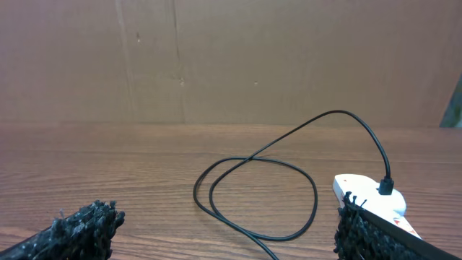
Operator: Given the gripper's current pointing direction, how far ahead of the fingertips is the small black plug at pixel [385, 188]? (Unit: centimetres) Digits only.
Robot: 16.0
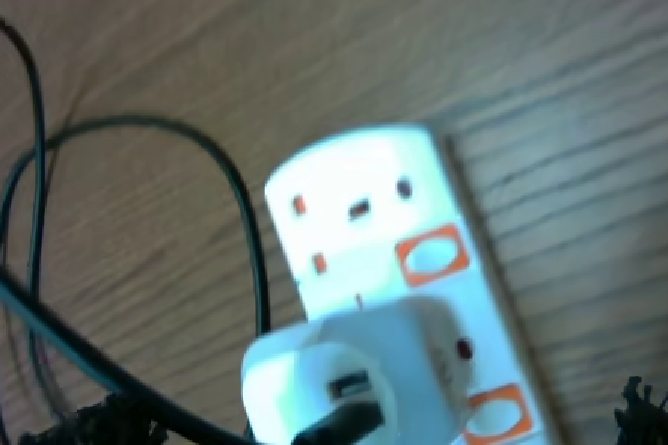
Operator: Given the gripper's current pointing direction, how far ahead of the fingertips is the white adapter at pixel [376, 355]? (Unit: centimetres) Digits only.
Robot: 3.5
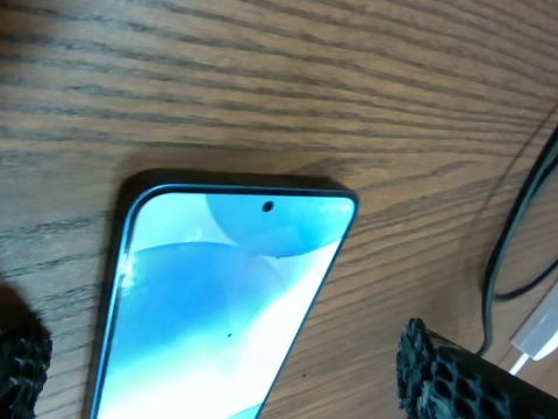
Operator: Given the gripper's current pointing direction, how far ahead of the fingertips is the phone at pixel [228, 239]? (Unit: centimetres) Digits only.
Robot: 1.6
